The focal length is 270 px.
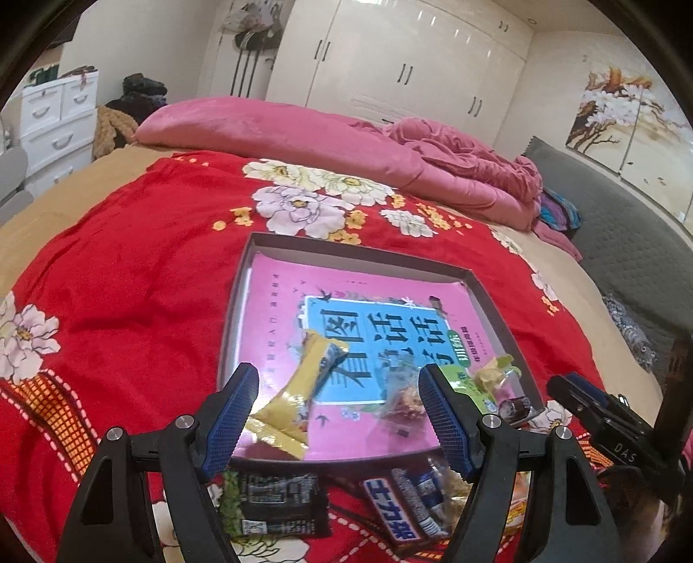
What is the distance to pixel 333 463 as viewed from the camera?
13.5cm

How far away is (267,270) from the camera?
0.273 m

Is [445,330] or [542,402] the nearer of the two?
[542,402]

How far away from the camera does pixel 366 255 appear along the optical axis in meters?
0.317

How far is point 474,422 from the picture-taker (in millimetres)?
72

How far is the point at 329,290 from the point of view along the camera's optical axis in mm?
283

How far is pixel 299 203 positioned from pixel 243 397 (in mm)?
350

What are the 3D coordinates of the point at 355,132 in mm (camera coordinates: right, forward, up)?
(39, 633, 450)

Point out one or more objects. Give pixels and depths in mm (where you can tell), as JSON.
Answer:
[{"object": "yellow snack bar", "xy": [299, 385], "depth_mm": 159}, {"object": "shallow grey box", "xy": [359, 251], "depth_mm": 312}, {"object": "dark packet", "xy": [272, 504], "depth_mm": 114}, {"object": "blue bar", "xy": [400, 509], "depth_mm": 126}, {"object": "clear-wrapped candy", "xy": [400, 396]}]

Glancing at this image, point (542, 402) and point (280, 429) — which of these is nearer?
point (280, 429)

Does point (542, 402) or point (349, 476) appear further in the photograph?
point (542, 402)

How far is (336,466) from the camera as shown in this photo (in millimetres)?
141

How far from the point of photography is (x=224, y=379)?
16.1cm

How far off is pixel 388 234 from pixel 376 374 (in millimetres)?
240

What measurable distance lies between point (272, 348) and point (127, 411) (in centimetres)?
12.8

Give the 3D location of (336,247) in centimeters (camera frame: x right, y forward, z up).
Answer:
(-0.6, 30.5, 5.7)

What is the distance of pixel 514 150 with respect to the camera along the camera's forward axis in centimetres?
192.8

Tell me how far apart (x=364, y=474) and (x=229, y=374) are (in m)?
0.116
